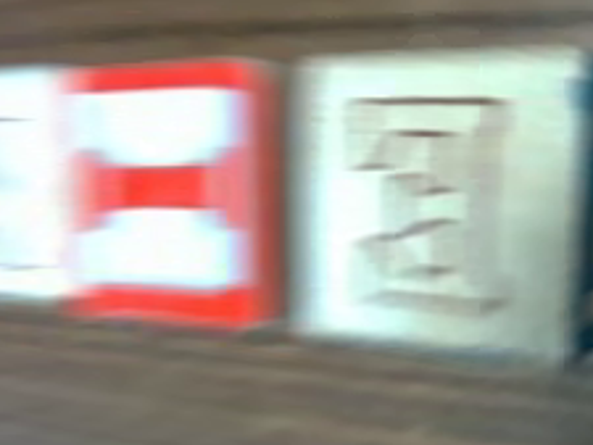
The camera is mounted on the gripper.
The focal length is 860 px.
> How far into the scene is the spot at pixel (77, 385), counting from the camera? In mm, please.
158 millimeters.
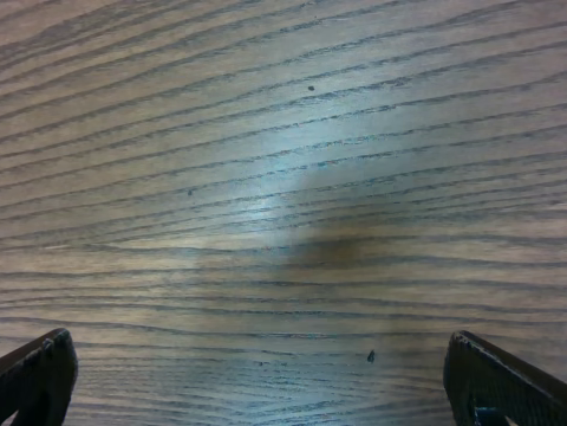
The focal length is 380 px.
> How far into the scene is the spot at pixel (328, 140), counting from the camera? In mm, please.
156 millimeters.
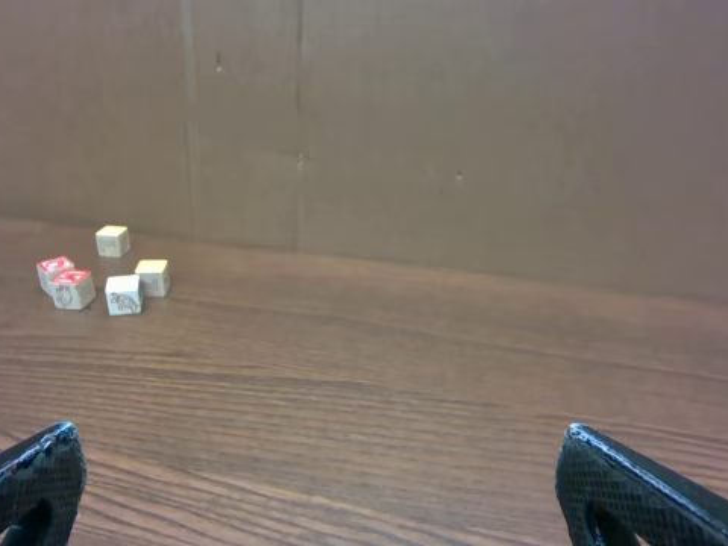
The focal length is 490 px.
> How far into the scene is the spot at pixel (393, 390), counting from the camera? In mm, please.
404 millimeters.
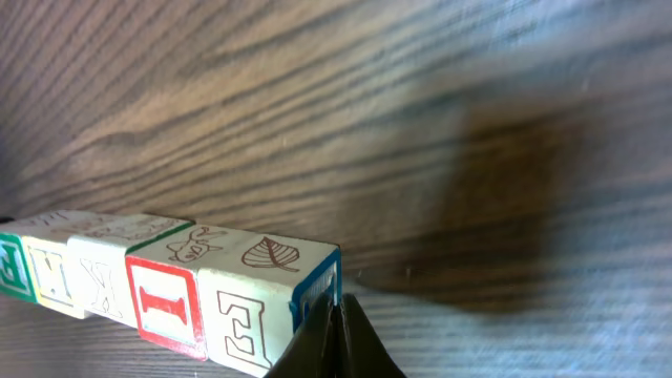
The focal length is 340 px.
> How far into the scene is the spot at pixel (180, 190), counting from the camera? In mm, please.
130 millimeters.
